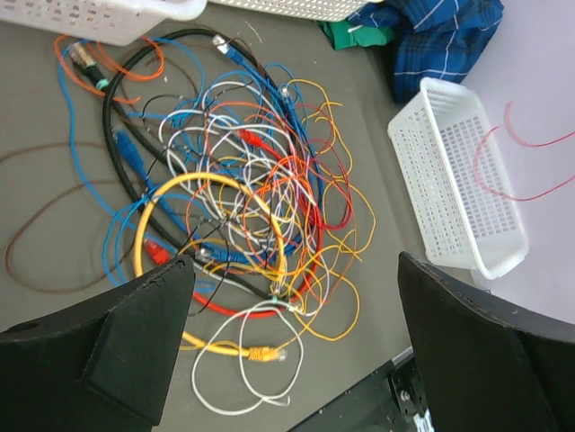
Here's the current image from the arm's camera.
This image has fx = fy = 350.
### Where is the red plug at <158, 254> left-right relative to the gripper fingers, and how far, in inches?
Roughly 4.9 in left for the red plug at <158, 254>.

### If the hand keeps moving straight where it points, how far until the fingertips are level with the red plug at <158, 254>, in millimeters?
Around 99 mm forward.

